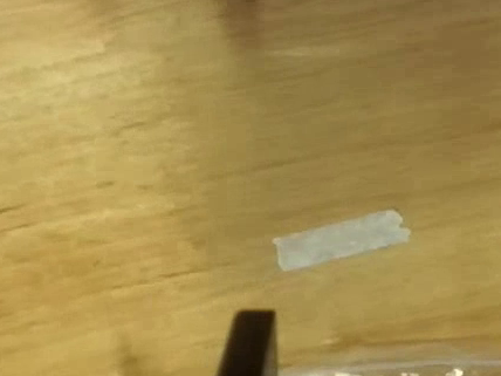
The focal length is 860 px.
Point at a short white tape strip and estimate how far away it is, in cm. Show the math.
Pixel: (343, 239)
Opposite edges: (276, 257), (405, 223)
Size in pixels = √((405 - 276)² + (257 - 223)²) = 133 px
Actual size ≈ 4.1 cm
Distance from the camera = focal length · actual size / size in pixels = 860 · 4.1 / 133 = 26.5 cm
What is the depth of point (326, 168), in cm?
25.0
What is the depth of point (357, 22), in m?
0.228
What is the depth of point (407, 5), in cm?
22.7
